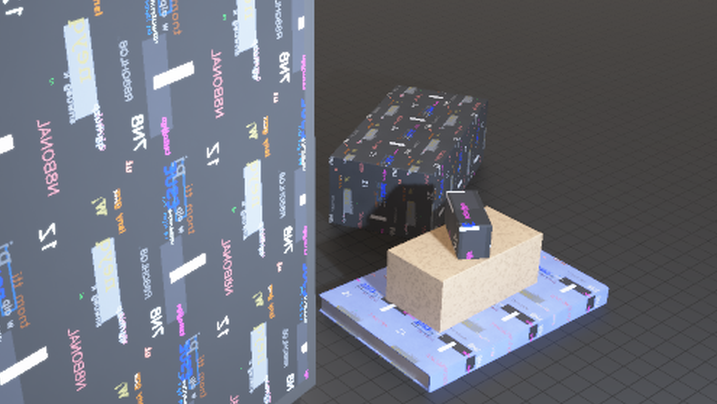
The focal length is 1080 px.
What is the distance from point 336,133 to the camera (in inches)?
52.26

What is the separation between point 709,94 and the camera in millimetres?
1459

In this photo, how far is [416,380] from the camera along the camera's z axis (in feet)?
2.93

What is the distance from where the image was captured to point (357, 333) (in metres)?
0.95

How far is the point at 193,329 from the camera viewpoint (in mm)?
563

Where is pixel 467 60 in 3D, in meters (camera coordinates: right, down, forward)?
(0.157, -0.204, 1.561)

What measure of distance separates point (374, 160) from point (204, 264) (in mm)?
544

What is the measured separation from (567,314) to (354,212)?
0.26m

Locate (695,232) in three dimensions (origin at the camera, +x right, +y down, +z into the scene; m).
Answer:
(0.353, 0.032, 1.124)

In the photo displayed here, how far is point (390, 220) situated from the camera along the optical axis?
110.0 centimetres

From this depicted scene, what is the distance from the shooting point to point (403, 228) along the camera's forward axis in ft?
3.60

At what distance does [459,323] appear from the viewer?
93.8cm

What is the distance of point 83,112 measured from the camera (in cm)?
45.7

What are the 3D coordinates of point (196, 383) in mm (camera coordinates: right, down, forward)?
(-88, 98, 579)

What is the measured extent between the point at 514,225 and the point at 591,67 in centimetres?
62.6
